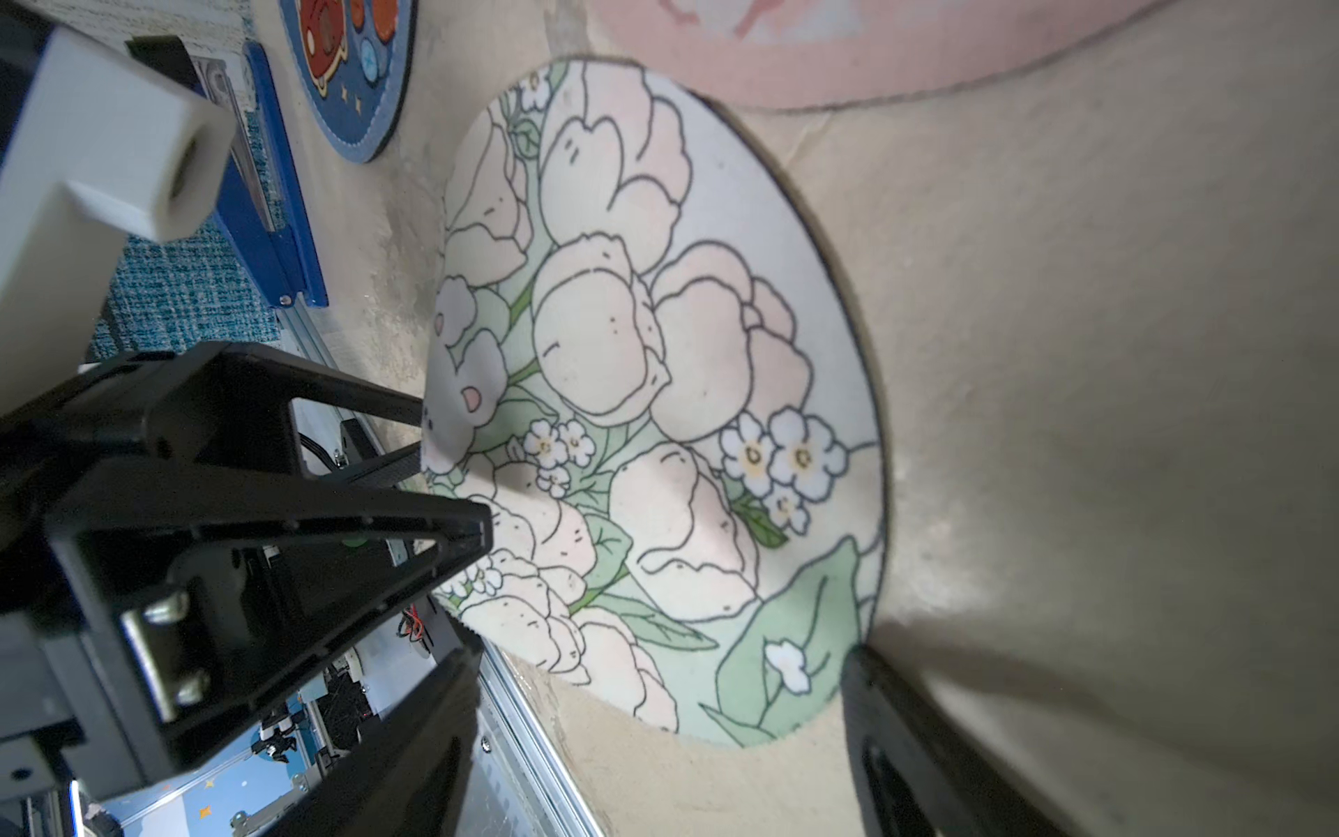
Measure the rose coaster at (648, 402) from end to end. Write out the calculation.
True size ≈ 16.8 cm
Edge pixels: (632, 712), (691, 94)
Apparent size = √((691 - 632)² + (712 - 94)²) = 621 px
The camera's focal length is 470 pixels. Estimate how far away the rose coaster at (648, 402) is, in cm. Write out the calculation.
Distance = focal length × true size / apparent size = 470 × 16.8 / 621 = 12.7 cm
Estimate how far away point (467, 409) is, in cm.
16.8
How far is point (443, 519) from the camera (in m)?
0.14
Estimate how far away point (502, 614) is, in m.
0.18
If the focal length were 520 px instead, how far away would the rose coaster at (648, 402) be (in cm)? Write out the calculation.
Distance = focal length × true size / apparent size = 520 × 16.8 / 621 = 14.1 cm
